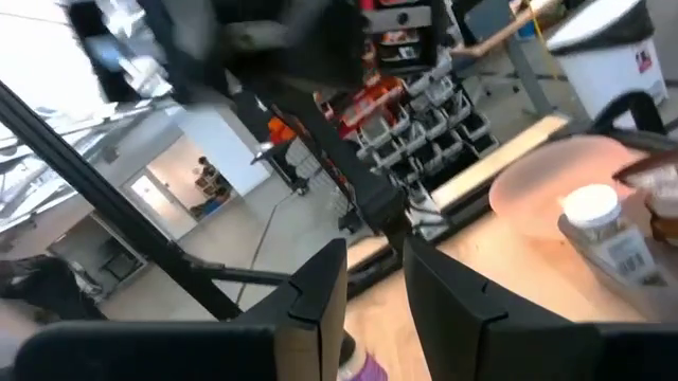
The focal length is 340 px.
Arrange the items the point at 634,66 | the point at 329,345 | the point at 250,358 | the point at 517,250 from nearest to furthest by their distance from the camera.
the point at 250,358 < the point at 329,345 < the point at 517,250 < the point at 634,66

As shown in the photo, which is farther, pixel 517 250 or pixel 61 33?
pixel 61 33

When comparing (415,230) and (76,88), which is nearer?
(415,230)

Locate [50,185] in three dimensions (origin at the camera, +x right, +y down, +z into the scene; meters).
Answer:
(-3.550, -0.087, 4.139)

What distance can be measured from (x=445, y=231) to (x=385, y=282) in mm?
144

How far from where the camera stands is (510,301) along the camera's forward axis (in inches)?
2.54

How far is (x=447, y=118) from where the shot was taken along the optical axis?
84.69 inches

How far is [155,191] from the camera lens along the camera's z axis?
14.964 feet

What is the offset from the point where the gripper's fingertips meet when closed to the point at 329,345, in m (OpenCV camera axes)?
(-0.013, 0.013, -0.040)

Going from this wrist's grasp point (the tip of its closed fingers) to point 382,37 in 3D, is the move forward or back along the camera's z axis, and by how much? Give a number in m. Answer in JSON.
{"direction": "forward", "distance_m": 0.074}

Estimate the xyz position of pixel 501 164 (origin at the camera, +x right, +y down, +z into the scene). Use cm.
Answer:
(31.8, -5.6, 67.5)

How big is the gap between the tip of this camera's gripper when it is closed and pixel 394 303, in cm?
49.7

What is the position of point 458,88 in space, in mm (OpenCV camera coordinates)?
(731, -651, 2123)

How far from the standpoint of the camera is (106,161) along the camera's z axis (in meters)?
4.43

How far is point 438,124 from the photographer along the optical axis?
2.18m

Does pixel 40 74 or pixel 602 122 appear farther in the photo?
pixel 40 74

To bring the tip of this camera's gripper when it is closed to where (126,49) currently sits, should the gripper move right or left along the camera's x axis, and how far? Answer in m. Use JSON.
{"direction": "left", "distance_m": 0.120}

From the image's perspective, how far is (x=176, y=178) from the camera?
4.69m

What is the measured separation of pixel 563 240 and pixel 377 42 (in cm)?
41.2

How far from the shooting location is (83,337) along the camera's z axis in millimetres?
35

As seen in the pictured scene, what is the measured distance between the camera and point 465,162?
223.8cm

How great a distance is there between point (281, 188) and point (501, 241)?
4.60m

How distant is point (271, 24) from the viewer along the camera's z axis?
172 mm

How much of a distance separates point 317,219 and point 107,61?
139.77 inches

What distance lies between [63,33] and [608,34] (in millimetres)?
4532

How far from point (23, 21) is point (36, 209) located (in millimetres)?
2233

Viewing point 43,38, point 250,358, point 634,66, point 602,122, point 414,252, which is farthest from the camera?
point 43,38
